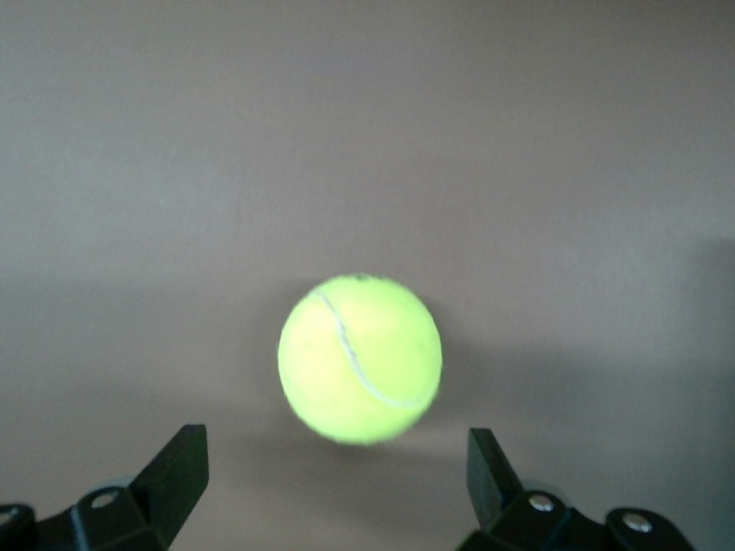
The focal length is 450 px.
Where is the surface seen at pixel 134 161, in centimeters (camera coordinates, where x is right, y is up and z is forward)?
(-11.6, 5.7, 21.7)

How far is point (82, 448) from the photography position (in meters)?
0.214

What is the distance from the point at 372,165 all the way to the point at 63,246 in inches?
6.17

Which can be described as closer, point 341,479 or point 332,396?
point 332,396

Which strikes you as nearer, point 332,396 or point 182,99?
point 332,396

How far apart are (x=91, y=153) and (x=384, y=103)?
0.480 feet

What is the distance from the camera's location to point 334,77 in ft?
0.712

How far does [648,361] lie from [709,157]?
0.340ft

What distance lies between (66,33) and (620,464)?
344 mm

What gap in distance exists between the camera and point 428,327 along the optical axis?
0.620 feet

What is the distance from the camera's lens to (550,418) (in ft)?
0.698

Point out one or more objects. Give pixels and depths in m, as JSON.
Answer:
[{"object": "ball", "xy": [360, 359], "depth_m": 0.171}]

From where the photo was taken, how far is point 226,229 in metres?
0.216

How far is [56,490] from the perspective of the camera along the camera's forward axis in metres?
0.213

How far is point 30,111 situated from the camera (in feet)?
0.714

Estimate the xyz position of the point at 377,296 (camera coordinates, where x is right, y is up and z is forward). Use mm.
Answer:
(3, -8, 183)

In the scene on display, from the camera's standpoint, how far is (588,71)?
0.216m
